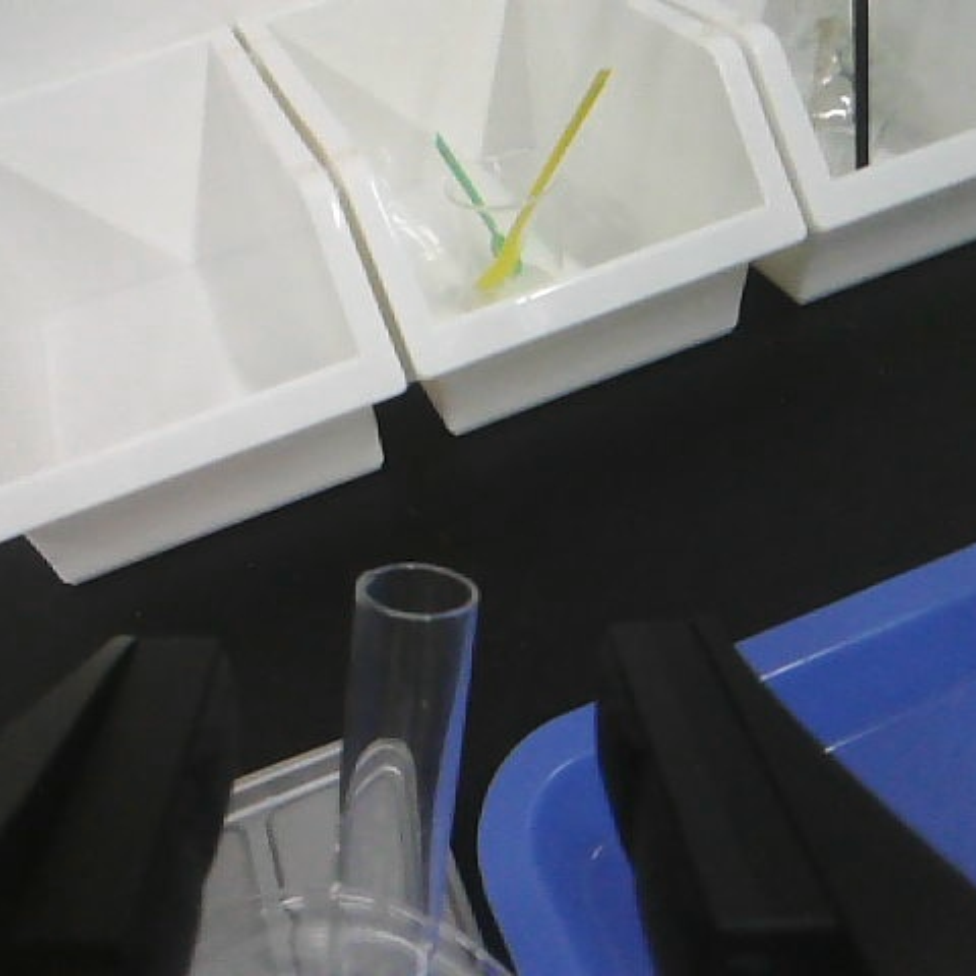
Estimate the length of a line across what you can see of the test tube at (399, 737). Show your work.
True size ≈ 1.8 cm
Endpoints: (343, 732), (461, 744)
Size in pixels = √((461 - 343)² + (744 - 732)²) = 119 px
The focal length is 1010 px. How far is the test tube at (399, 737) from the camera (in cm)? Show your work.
Distance = focal length × true size / size in pixels = 1010 × 1.8 / 119 = 15.3 cm
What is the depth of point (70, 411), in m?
0.451
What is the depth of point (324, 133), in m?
0.373
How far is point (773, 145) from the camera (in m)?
0.371
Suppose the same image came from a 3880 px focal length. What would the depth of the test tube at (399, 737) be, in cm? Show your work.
Distance = focal length × true size / size in pixels = 3880 × 1.8 / 119 = 58.7 cm
